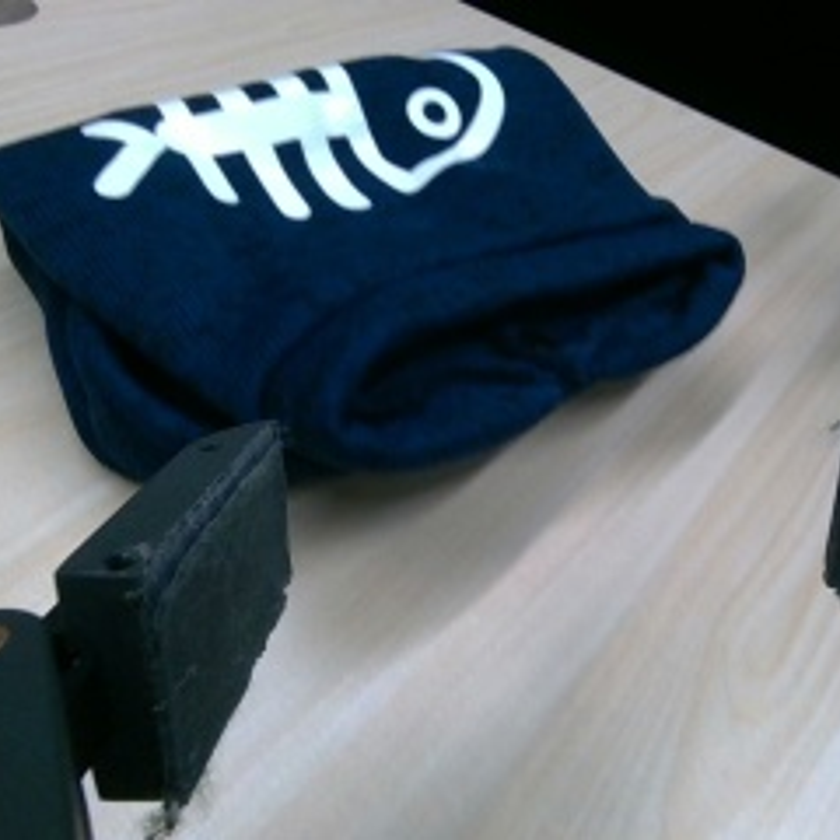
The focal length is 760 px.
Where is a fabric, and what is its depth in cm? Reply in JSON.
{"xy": [351, 250], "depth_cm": 21.1}
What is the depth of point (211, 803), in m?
0.151
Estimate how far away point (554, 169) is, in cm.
27.8
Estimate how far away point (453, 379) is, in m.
0.192
